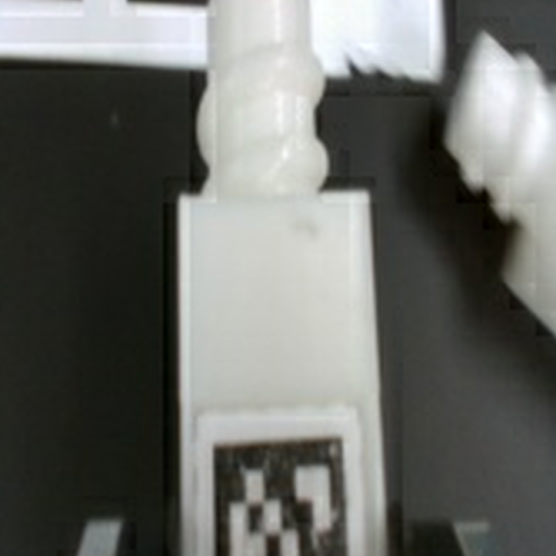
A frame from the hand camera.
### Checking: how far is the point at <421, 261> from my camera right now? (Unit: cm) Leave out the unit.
15.1

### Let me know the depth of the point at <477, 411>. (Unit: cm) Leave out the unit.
14.7

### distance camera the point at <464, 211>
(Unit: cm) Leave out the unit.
15.5

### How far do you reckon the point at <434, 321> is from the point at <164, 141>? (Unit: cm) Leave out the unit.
8.1

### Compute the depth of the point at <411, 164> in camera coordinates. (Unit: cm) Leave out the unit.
15.5

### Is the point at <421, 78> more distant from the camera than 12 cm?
Yes

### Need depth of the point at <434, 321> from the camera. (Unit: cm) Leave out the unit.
14.9

